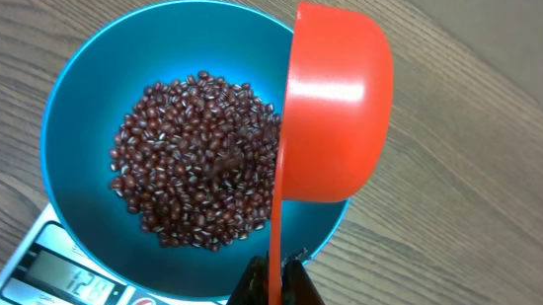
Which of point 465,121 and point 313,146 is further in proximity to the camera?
point 465,121

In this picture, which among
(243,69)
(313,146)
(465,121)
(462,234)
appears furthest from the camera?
(465,121)

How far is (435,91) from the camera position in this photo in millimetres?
347

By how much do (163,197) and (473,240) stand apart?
30.7 cm

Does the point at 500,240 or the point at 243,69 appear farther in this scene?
the point at 500,240

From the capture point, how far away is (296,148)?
95 mm

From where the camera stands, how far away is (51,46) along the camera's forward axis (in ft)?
0.853

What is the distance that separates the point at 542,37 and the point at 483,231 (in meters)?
0.280

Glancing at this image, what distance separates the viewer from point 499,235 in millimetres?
330

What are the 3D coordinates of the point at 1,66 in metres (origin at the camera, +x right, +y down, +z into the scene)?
(-0.204, -0.065, 0.248)

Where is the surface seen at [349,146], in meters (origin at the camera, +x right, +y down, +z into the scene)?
(0.023, -0.002, 0.096)

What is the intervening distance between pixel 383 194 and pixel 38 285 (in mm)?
280

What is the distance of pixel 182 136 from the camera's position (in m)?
0.214

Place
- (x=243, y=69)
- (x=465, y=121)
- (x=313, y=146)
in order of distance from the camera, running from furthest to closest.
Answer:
(x=465, y=121) > (x=243, y=69) > (x=313, y=146)

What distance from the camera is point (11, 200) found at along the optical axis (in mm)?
231

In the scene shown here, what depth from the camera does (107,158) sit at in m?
0.200

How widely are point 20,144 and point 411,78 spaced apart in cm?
35.9

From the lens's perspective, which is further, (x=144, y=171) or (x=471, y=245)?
(x=471, y=245)

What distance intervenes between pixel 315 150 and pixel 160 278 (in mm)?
118

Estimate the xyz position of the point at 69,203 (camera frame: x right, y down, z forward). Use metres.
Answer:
(-0.098, 0.025, 0.157)

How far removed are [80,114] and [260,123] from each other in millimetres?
111

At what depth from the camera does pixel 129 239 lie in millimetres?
188

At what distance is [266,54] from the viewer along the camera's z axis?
21.7 cm
